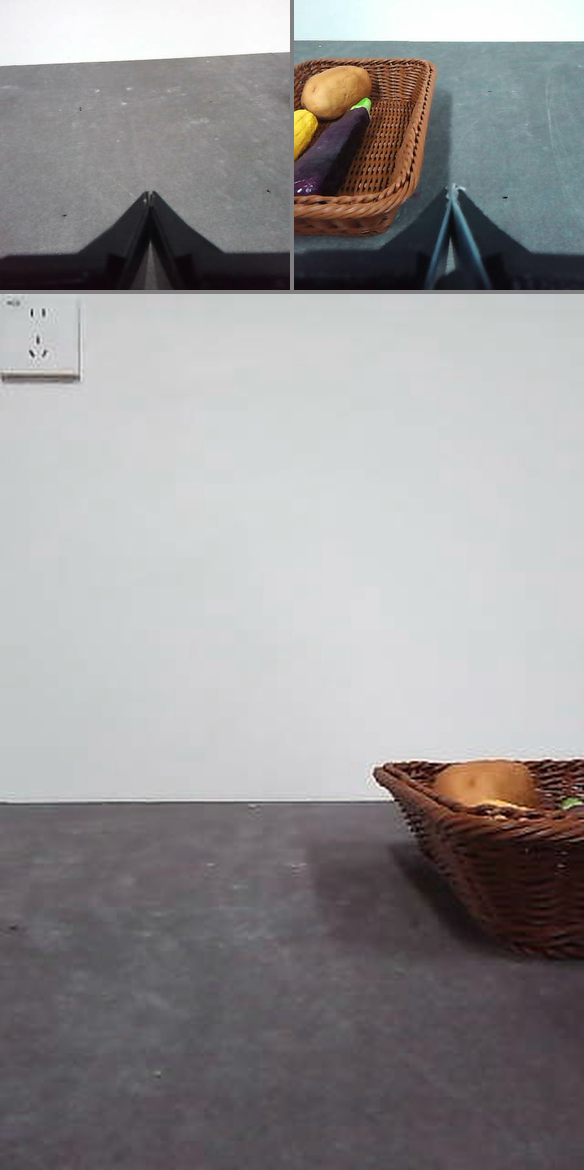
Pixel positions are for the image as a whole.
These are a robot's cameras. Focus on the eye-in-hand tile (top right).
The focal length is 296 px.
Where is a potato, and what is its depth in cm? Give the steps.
Position in the image: (336, 90)
Edge pixels: (304, 107), (369, 75)
Size in the image = sqrt((369 - 304)**2 + (107 - 75)**2) = 72 px
Physical size ~ 9.0 cm
Distance from the camera = focal length * physical size / size in the image = 296 * 9.0 / 72 = 37.0 cm
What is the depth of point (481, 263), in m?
0.073
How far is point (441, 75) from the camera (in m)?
0.546
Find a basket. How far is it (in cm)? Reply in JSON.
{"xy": [407, 145], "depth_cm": 26.0}
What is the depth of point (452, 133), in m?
0.388
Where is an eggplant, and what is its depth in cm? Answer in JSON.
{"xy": [328, 154], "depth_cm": 26.6}
